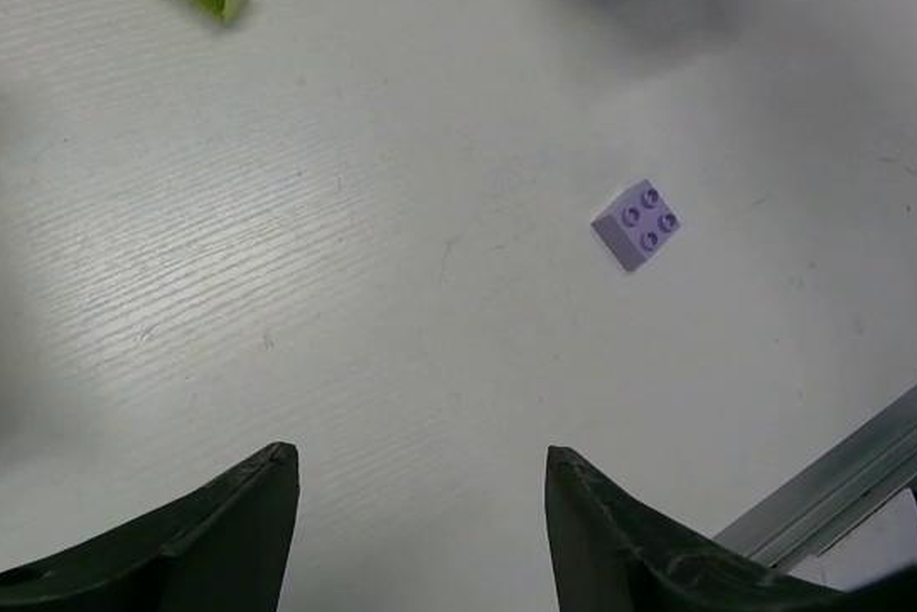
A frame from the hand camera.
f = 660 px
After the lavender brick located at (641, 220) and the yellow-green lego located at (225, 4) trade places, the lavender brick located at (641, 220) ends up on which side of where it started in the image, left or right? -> left
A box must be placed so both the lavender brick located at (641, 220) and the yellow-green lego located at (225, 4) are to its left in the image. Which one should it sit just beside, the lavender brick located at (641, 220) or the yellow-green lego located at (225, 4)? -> the lavender brick
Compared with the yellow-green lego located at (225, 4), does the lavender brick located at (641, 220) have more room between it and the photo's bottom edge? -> no
